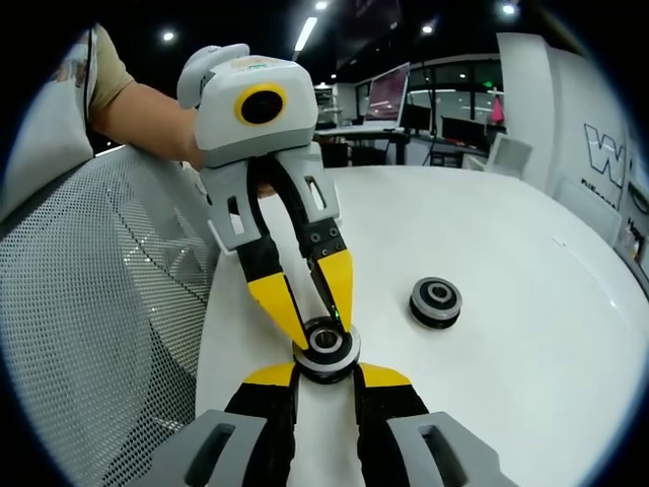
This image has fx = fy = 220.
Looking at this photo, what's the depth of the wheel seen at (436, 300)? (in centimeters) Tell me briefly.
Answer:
Close to 13.9 cm.
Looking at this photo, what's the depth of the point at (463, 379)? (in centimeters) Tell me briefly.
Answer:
Close to 10.5 cm.
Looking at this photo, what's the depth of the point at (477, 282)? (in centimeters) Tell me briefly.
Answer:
Close to 17.8 cm.
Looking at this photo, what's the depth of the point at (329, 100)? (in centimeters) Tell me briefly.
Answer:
Close to 351.2 cm.
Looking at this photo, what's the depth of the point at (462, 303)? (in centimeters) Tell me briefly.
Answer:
Close to 15.9 cm.
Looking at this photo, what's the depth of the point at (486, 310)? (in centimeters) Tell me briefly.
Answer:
Close to 14.8 cm.
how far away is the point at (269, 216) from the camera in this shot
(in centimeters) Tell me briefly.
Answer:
31.4 cm from the camera.
